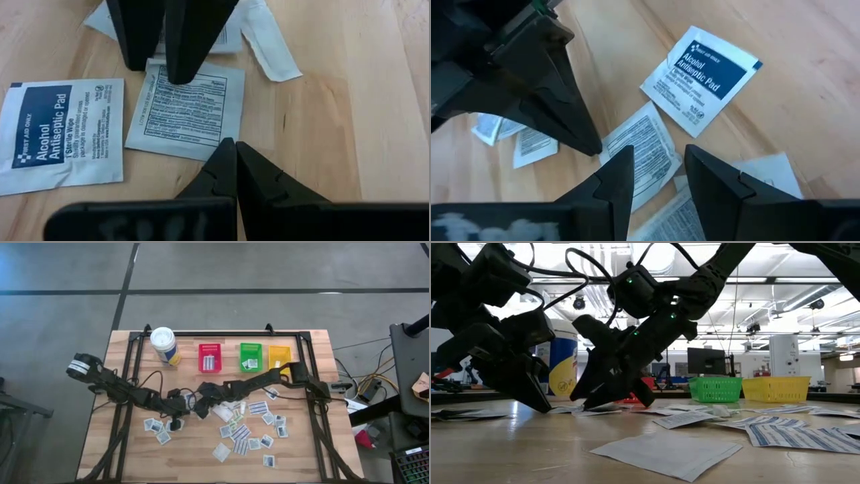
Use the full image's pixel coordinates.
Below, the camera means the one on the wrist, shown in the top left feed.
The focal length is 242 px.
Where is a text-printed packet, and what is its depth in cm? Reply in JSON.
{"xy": [187, 107], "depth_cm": 11.4}
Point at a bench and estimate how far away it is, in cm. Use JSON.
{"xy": [362, 122], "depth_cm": 12.7}
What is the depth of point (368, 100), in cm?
13.3
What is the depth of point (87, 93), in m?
0.110
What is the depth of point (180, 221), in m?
0.036
